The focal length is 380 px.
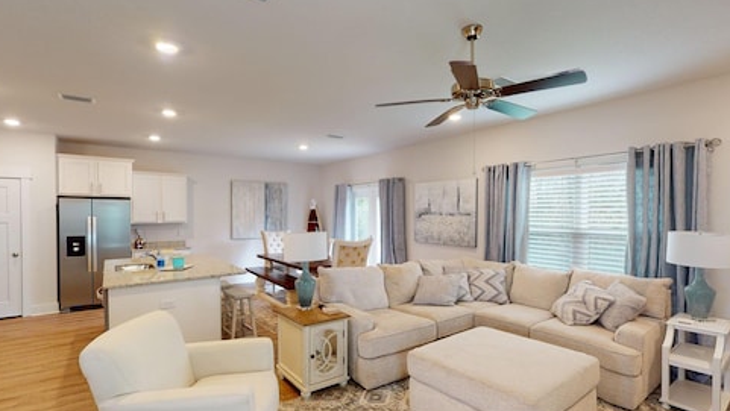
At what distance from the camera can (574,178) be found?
411cm

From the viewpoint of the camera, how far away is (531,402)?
1.95 m

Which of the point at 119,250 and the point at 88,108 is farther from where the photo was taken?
the point at 119,250

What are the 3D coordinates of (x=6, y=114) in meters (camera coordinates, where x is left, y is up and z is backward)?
(3.98, 1.00, -4.23)

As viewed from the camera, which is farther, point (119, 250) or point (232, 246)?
point (232, 246)

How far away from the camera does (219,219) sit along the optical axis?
7.17 metres

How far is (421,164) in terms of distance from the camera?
585 cm

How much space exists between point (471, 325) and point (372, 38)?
278 centimetres

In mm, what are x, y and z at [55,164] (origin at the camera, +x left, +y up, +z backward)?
(4318, 562, -5290)

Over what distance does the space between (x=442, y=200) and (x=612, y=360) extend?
3004mm

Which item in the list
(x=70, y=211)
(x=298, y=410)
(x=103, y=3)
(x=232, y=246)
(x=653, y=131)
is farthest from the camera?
(x=232, y=246)

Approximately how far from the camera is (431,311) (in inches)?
141

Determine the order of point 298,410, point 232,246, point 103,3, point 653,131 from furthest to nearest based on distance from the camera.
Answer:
1. point 232,246
2. point 653,131
3. point 298,410
4. point 103,3

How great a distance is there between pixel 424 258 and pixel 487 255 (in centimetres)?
120

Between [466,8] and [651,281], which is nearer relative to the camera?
[466,8]

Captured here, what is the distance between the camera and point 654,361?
293 cm

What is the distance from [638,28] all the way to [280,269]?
17.5 feet

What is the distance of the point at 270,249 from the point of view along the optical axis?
22.5ft

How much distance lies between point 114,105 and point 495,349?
422 cm

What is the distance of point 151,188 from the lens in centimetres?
628

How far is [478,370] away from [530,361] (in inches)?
14.7

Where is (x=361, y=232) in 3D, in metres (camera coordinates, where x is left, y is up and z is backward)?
(0.06, -0.54, -7.26)

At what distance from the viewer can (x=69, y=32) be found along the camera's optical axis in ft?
7.79
